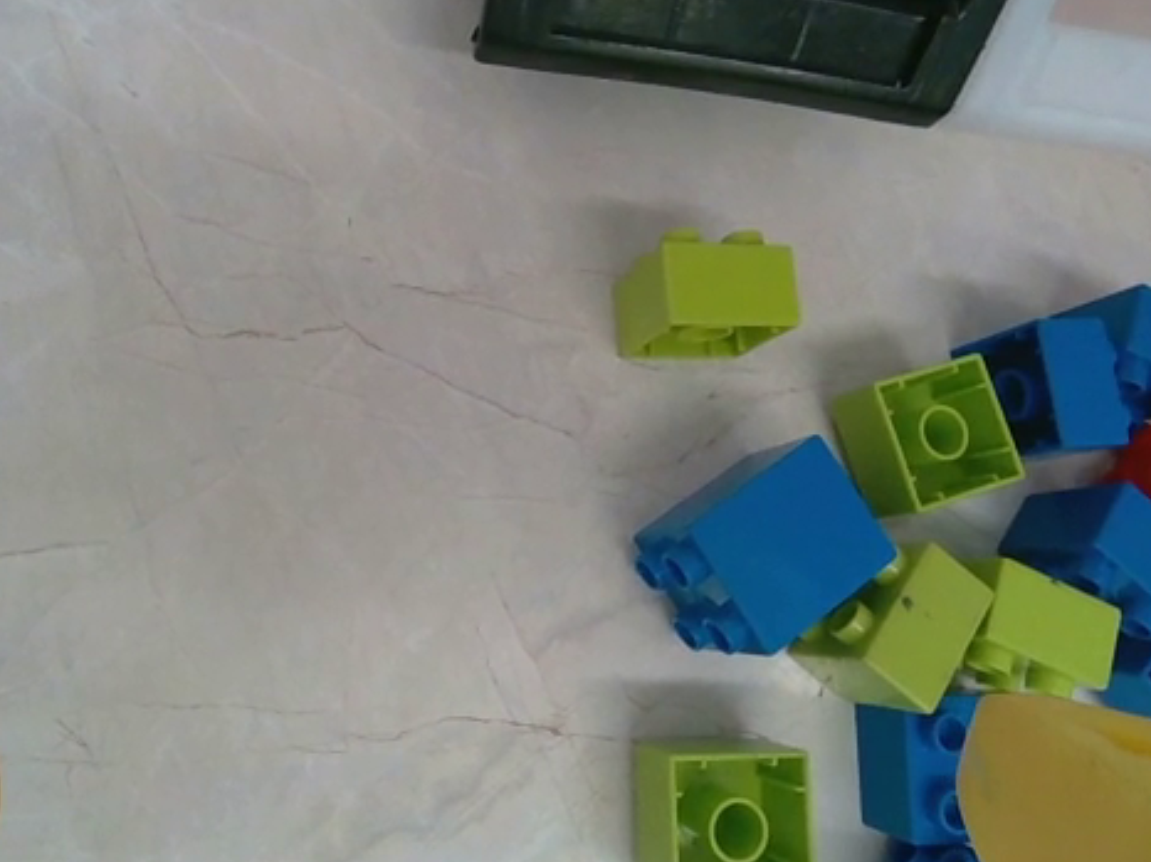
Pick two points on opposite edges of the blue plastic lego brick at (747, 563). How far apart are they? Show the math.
Physical span ≈ 4.8 cm
Edges: (677, 610), (856, 491)
Span in pixels = √((856 - 677)² + (610 - 491)²) = 215 px
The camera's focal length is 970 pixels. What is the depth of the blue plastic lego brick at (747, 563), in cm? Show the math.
Distance = focal length · physical span / span in pixels = 970 · 4.8 / 215 = 21.7 cm
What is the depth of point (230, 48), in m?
0.235
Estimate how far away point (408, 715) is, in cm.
21.0
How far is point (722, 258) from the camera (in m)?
0.216
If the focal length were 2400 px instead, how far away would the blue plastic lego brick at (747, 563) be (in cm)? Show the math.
Distance = focal length · physical span / span in pixels = 2400 · 4.8 / 215 = 53.6 cm
